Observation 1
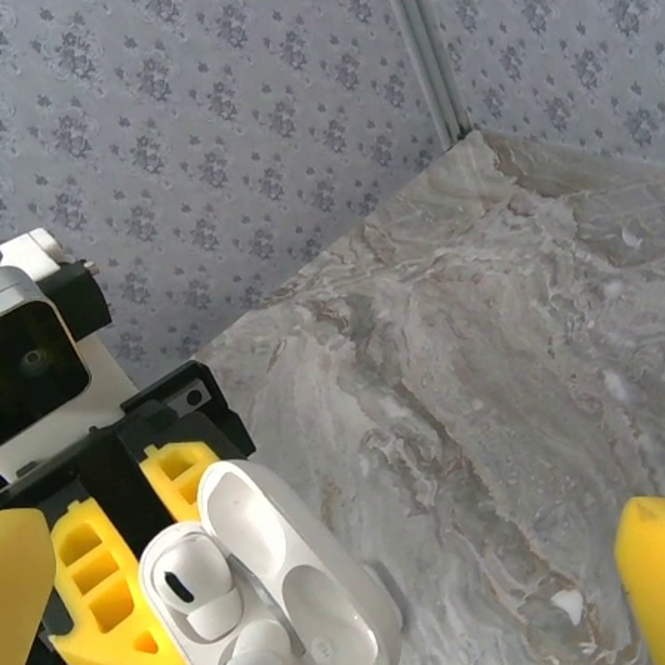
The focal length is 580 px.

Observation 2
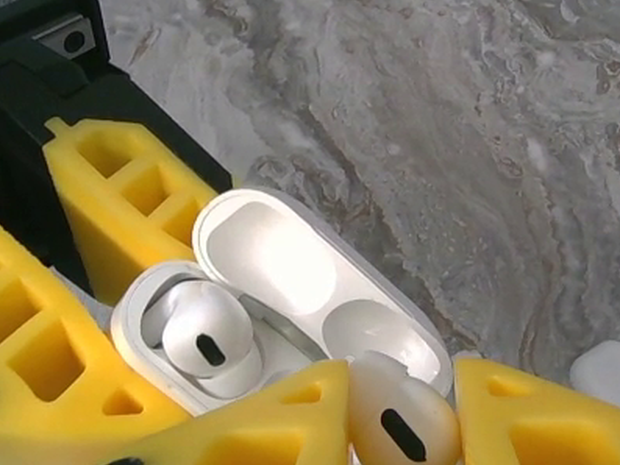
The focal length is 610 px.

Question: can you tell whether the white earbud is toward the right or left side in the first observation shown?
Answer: Left

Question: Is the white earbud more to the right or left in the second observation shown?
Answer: Left

